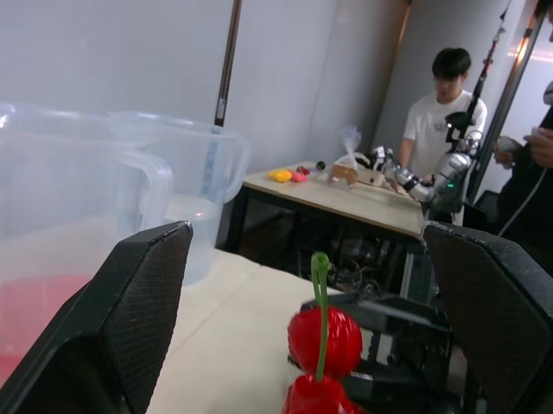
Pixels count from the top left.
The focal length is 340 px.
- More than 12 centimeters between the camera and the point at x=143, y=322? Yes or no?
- no
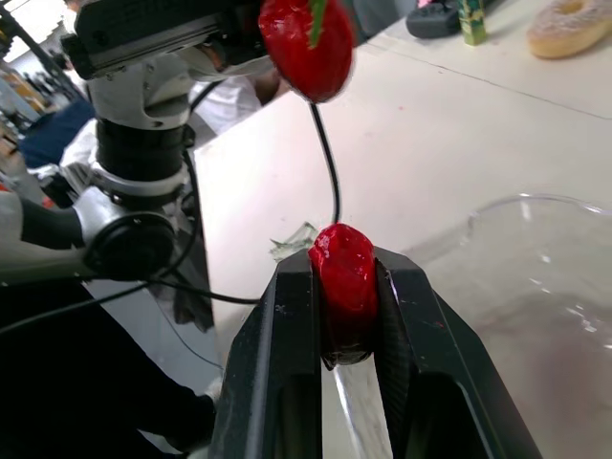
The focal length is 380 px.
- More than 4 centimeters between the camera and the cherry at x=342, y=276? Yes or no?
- yes
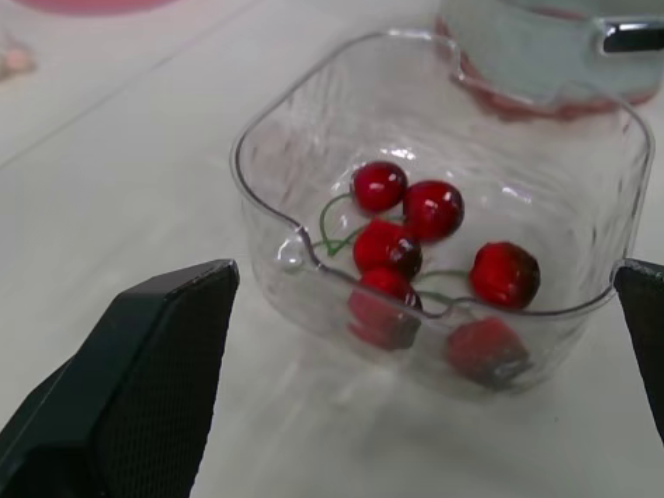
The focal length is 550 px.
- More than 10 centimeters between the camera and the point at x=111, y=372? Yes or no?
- no
